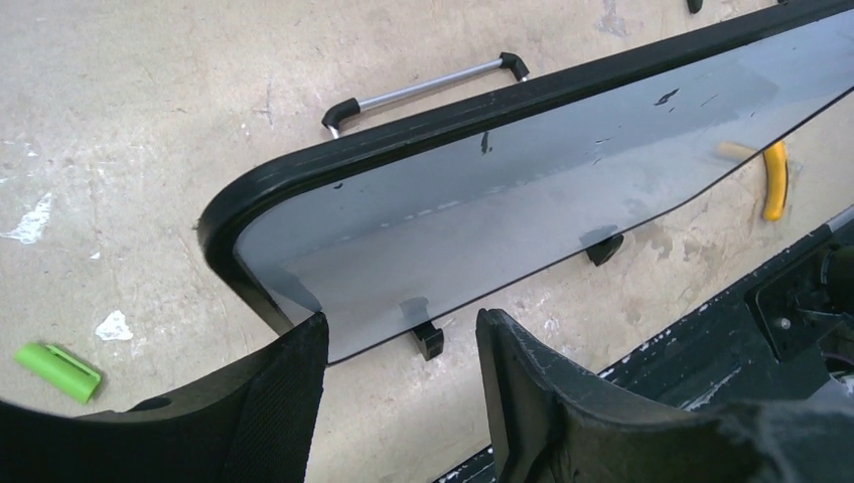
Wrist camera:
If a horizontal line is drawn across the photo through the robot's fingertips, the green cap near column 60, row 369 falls below it.
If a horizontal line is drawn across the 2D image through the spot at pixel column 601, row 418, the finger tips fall above it.
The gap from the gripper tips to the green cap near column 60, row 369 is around 8.2 in.
